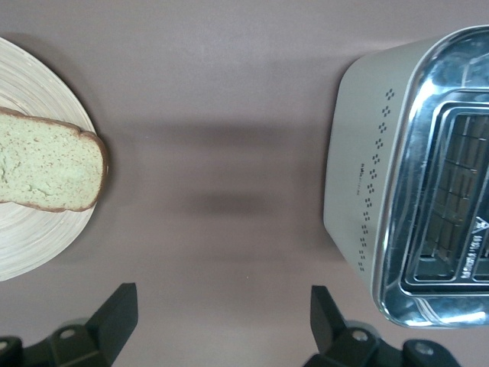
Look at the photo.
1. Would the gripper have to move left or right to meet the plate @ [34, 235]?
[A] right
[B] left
[B] left
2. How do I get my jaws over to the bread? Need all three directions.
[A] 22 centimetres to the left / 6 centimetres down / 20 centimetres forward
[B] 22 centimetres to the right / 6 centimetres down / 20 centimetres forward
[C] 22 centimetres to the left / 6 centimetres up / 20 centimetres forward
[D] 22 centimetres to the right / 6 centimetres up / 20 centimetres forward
[C] 22 centimetres to the left / 6 centimetres up / 20 centimetres forward
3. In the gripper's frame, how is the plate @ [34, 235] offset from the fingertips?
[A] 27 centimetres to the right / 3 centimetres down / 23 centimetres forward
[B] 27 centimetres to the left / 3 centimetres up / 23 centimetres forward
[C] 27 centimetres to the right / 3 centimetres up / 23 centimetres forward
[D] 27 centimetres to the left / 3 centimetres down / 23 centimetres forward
[D] 27 centimetres to the left / 3 centimetres down / 23 centimetres forward
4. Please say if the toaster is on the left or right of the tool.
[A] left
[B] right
[B] right
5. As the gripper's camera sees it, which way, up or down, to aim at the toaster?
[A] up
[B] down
[A] up
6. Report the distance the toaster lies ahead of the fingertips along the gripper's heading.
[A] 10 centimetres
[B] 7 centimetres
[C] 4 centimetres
[B] 7 centimetres
